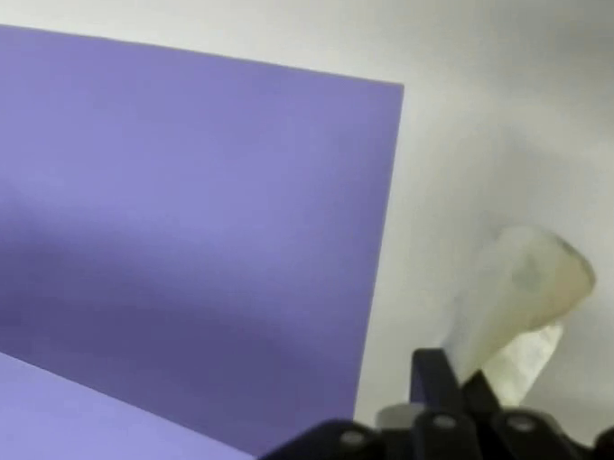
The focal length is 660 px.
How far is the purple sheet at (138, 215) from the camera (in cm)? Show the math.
Physical size ≈ 21.6 cm
Edges: (111, 397), (165, 47)
Size in pixels = √((165 − 111)² + (397 − 47)²) = 354 px
Depth = focal length × physical size ÷ size in pixels = 660 × 21.6 ÷ 354 = 40.3 cm
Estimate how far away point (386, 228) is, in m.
0.395
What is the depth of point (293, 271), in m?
0.404
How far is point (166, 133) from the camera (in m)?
0.372
